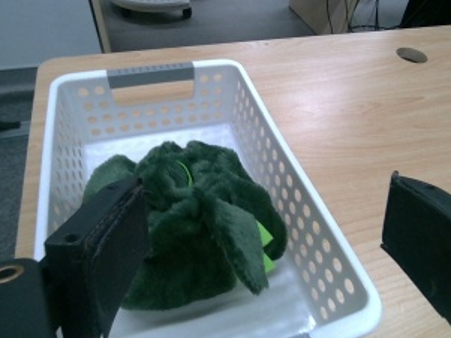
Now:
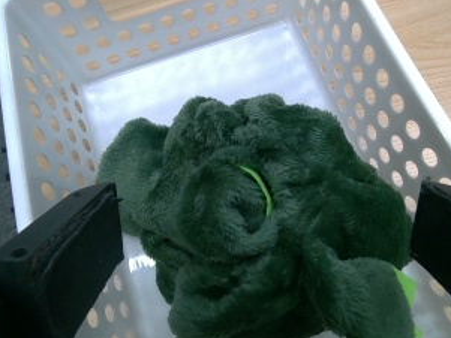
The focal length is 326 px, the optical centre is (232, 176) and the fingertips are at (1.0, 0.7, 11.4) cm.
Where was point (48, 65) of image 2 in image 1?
[70, 127]
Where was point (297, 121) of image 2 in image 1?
[212, 149]
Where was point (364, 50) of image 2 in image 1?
[260, 129]
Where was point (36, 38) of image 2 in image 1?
[69, 109]
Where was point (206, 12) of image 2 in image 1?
[175, 110]
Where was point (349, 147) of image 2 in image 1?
[239, 163]
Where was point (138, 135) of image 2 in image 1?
[120, 161]
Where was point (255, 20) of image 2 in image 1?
[206, 120]
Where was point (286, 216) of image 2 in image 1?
[198, 184]
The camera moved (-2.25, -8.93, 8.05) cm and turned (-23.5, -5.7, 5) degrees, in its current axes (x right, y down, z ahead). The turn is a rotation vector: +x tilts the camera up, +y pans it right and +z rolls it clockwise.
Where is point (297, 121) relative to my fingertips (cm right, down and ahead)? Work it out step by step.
Same point in image 1: (212, 149)
Lens distortion: small
Without the rotation = (212, 149) rotated by (23.5, 5.7, -5) degrees = (235, 2)
Disparity in y = 2 − 121 = -119 px
Pixels from centre = 2 − 176 = -174 px
Depth = (focal length × move down − pixels from centre × move ahead) ÷ disparity = (326 × (-8.93) − (-174) × 8.05) ÷ (-119) = (-2911.18 − (-1400.7)) ÷ (-119) = -1510.48 ÷ (-119) = 12.7 cm
Right of the camera = (x − centre x) × depth ÷ focal length = (297 − 232) × 12.7 ÷ 326 = 2.5 cm
Down from the camera = (y − centre y) × depth ÷ focal length = (121 − 176) × 12.7 ÷ 326 = -2.1 cm
From the fingertips = (right, down, depth) − fingertips = (2.5, -2.1, 12.7) − (1.0, 0.7, 11.4) = (1.5, -2.8, 1.3) cm
Between the fingers? no
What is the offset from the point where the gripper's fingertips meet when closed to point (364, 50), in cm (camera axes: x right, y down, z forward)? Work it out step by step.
Same point in image 1: (260, 129)
Lens distortion: small
Without the rotation = (260, 129) rotated by (23.5, 5.7, -5) degrees = (289, -32)
Disparity in y = -32 − 50 = -82 px
Pixels from centre = -32 − 176 = -208 px
Depth = (focal length × move down − pixels from centre × move ahead) ÷ disparity = (326 × (-8.93) − (-208) × 8.05) ÷ (-82) = (-2911.18 − (-1674.4)) ÷ (-82) = -1236.78 ÷ (-82) = 15.1 cm
Right of the camera = (x − centre x) × depth ÷ focal length = (364 − 232) × 15.1 ÷ 326 = 6.1 cm
Down from the camera = (y − centre y) × depth ÷ focal length = (50 − 176) × 15.1 ÷ 326 = -5.8 cm
From the fingertips = (right, down, depth) − fingertips = (6.1, -5.8, 15.1) − (1.0, 0.7, 11.4) = (5.1, -6.5, 3.7) cm
Between the fingers? no
